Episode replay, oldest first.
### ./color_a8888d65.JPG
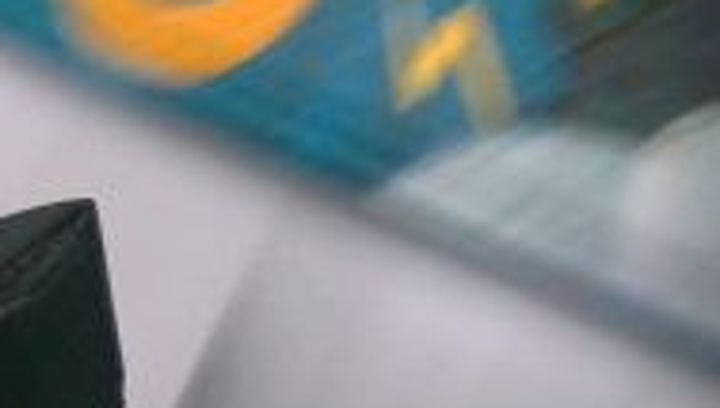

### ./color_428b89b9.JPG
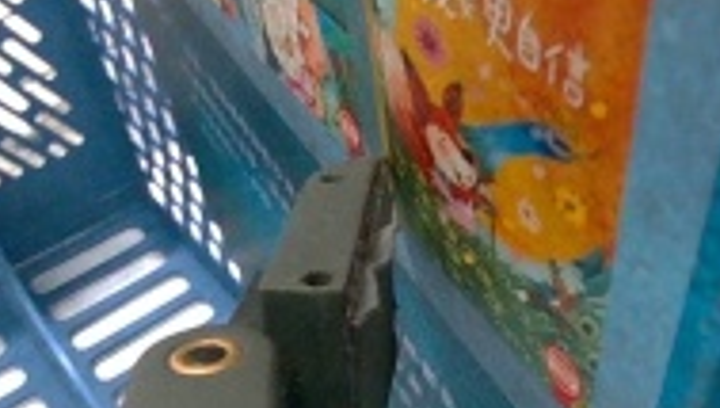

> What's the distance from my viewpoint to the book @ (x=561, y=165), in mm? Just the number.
67
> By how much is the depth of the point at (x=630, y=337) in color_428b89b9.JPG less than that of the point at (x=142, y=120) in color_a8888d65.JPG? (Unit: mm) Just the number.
82
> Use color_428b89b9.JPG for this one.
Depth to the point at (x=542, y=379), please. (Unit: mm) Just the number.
85
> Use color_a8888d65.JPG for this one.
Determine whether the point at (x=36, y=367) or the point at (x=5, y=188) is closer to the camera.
point at (x=36, y=367)
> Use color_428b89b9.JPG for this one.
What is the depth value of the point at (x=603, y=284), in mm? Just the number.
67
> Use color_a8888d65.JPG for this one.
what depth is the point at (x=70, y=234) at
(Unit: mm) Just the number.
83
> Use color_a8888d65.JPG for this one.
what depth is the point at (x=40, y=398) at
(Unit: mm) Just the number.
78
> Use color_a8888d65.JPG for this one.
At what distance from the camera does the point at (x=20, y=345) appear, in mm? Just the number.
75
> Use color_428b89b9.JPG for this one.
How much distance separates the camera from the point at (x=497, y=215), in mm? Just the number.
82
